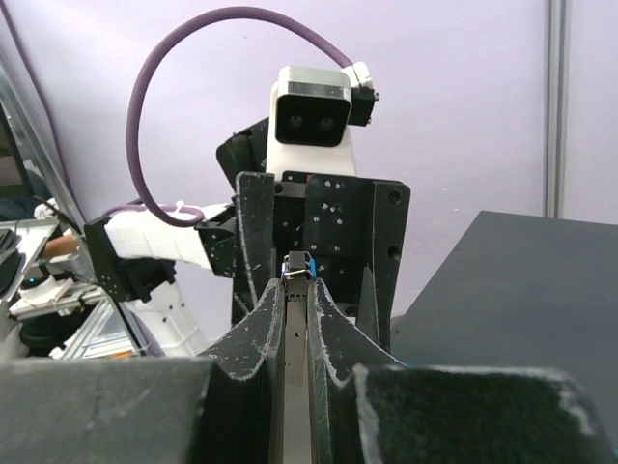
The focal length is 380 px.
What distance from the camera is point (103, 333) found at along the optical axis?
108.1cm

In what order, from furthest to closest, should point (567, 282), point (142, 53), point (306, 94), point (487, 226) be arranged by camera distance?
point (142, 53) → point (487, 226) → point (567, 282) → point (306, 94)

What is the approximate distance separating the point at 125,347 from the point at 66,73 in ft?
2.20

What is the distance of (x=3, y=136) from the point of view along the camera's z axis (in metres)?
0.57

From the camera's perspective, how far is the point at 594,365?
29.7cm

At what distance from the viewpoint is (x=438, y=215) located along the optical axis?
0.86m

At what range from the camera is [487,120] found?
0.78 m

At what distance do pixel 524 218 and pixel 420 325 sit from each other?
9.08 inches

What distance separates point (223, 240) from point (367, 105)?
195 mm

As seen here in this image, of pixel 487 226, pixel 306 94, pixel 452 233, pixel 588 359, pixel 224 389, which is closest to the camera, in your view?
pixel 224 389

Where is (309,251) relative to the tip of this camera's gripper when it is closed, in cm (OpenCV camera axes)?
(0.4, -1.0, 8.3)

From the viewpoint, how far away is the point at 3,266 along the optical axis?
0.64m

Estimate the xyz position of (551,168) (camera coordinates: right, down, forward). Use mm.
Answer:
(526, -144, 811)

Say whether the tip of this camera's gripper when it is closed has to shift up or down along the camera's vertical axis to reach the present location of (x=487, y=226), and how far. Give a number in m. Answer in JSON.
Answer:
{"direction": "up", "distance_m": 0.031}

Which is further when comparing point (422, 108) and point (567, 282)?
point (422, 108)

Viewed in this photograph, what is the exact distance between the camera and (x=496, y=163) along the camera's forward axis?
82.0cm

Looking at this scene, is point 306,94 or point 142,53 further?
point 142,53

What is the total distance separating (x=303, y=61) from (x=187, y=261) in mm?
478

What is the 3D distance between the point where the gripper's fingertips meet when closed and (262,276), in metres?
0.05

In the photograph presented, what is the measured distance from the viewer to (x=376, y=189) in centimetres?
21.8

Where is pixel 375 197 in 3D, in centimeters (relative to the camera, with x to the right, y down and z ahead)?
(3.8, -2.2, 21.8)

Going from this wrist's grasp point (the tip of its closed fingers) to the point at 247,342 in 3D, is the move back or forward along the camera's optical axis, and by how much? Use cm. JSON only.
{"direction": "back", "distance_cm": 6.4}

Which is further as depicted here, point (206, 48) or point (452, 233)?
point (452, 233)

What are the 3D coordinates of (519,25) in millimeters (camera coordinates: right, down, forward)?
(396, -395, 705)

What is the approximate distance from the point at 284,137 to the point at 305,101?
0.03 m

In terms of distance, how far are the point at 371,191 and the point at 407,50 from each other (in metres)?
0.60

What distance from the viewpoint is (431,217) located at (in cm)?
86.7
